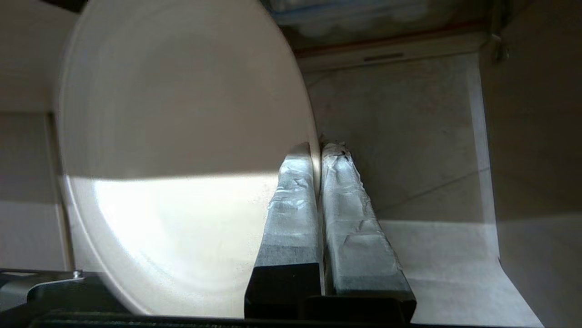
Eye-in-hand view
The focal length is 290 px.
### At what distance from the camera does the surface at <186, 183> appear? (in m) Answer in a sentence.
The range from the camera to the surface at <186, 183> is 0.173 m.

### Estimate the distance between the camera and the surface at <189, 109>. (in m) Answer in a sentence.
The range from the camera to the surface at <189, 109> is 0.167 m.

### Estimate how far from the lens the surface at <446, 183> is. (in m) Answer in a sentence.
The picture puts the surface at <446, 183> at a depth of 0.623 m.

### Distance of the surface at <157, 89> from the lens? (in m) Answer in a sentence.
The picture puts the surface at <157, 89> at a depth of 0.172 m.

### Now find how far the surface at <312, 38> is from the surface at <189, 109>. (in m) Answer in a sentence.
The surface at <189, 109> and the surface at <312, 38> sit about 0.430 m from each other.

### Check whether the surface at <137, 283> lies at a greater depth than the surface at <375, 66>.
nope

